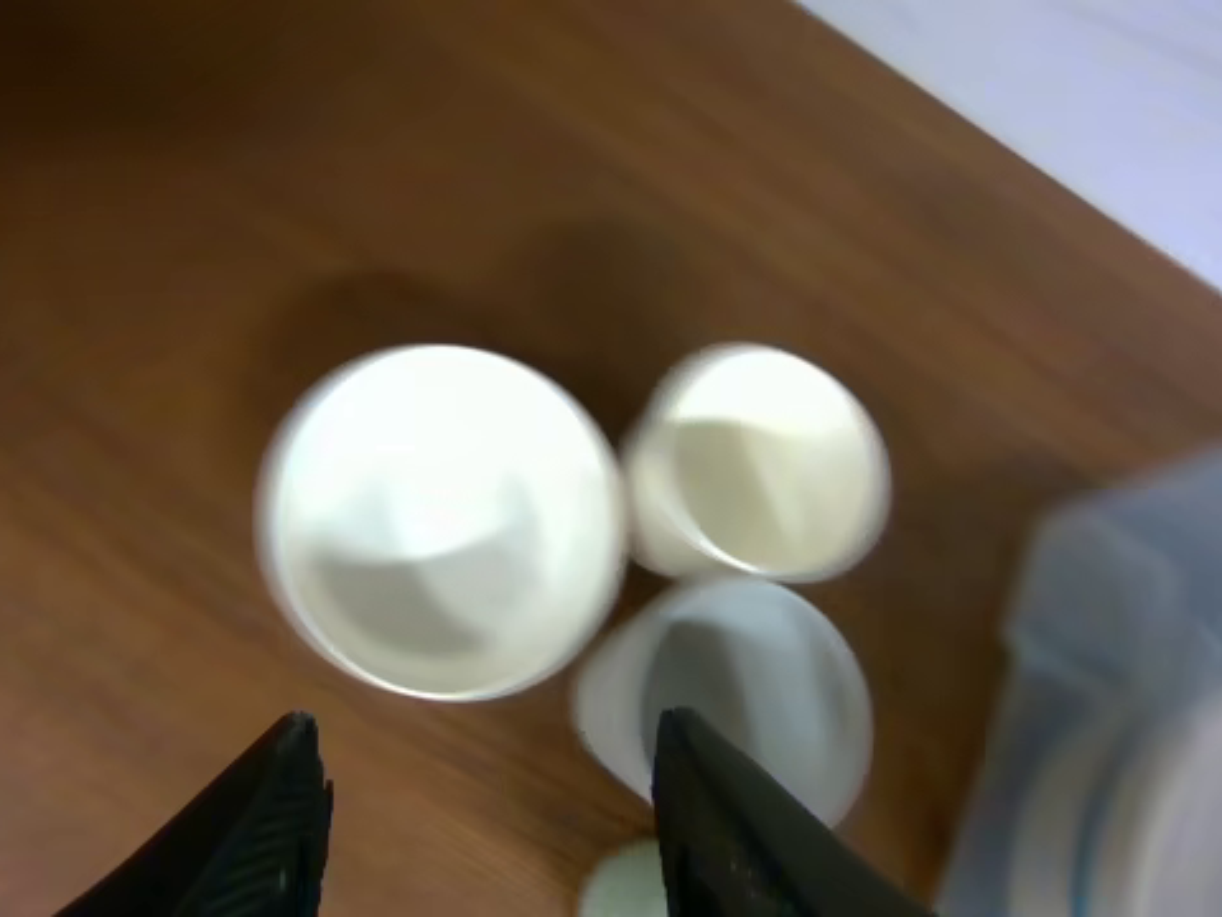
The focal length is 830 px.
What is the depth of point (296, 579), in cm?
28.9
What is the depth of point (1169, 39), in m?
0.363
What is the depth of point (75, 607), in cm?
28.9
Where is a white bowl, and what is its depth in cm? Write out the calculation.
Pixel: (441, 526)
Edge pixels: (258, 523), (622, 523)
Apparent size = 622 − 258 = 364 px
Real size ≈ 12.8 cm
Depth = focal length × real size ÷ apparent size = 830 × 12.8 ÷ 364 = 29.2 cm
